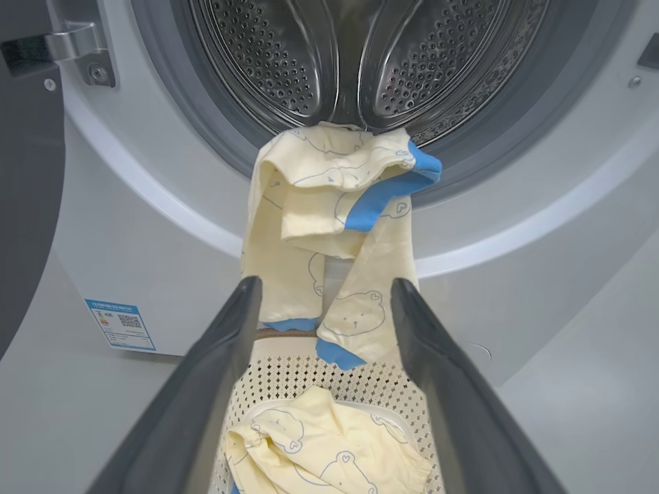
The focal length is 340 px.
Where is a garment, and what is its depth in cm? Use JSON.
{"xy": [339, 173], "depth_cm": 27.4}
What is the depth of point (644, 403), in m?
0.552
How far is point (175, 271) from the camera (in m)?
0.362
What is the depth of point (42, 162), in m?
0.215
